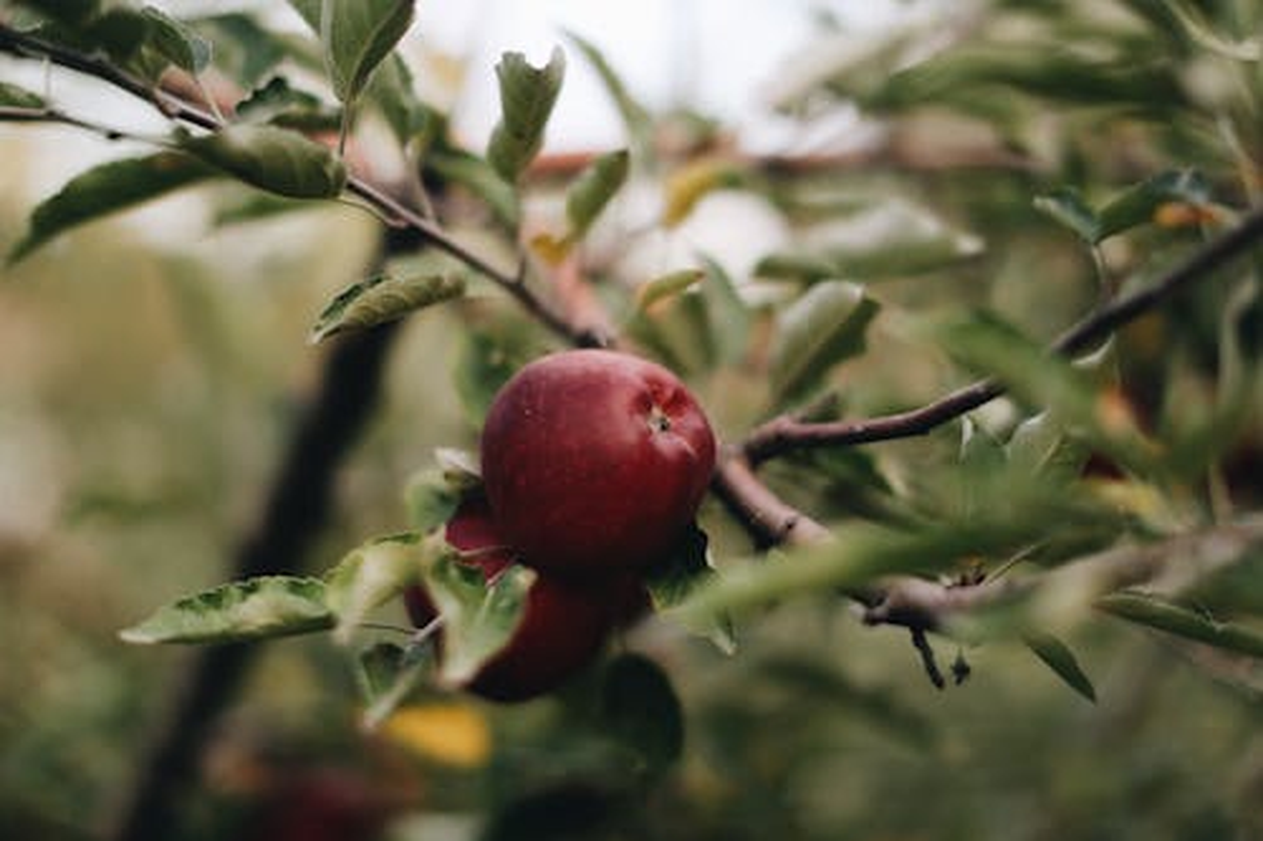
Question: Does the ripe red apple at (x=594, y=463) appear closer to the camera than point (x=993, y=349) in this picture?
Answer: no

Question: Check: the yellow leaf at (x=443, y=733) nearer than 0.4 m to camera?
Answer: no

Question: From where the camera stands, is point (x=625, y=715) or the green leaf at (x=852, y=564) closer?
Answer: the green leaf at (x=852, y=564)

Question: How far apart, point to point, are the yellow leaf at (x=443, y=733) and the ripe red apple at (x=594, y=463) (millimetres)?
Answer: about 371 mm

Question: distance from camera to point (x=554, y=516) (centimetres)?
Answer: about 47.8 cm

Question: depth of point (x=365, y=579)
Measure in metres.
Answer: about 0.442 m

